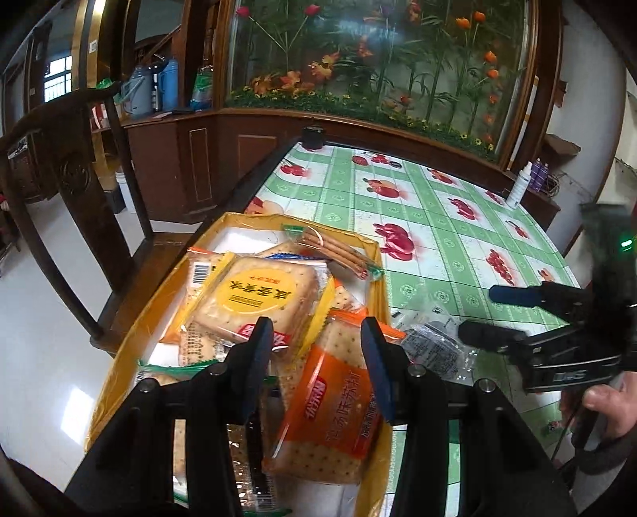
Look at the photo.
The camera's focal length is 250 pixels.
Check if the orange cracker packet located at (331, 402) is closer to camera than the yellow-taped box located at (159, 318). (yes/no)

yes

is the green fruit-print tablecloth located at (438, 239) behind the white bottle located at (518, 187) depth-wise
(yes/no)

no

distance camera the spot at pixel (491, 102)
(Unit: cm) No need to be exact. Write numbers in words.

ninety-five centimetres

